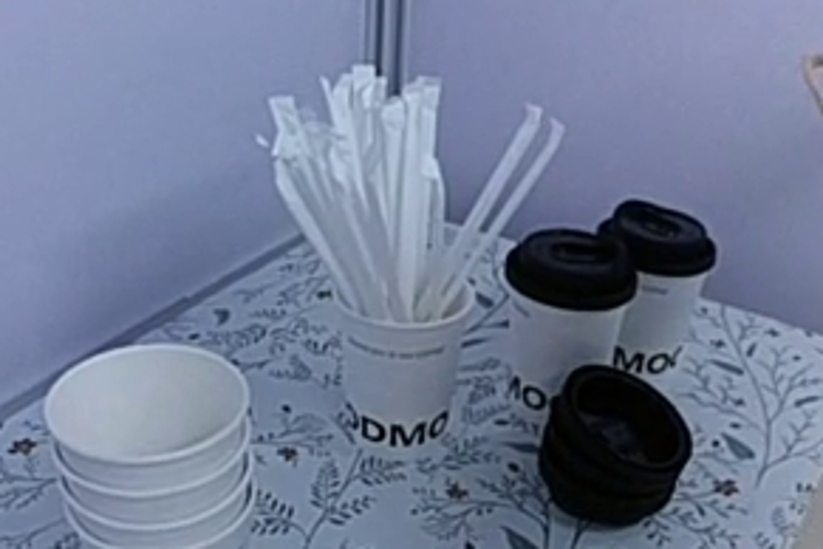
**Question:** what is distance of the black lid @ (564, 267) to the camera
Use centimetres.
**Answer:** 60.7 cm.

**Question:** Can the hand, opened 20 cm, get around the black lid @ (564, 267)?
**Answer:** Yes.

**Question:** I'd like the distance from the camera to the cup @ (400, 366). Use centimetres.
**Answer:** 57.8 cm.

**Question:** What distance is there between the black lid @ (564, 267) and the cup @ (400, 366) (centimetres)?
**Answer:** 12.5 cm.

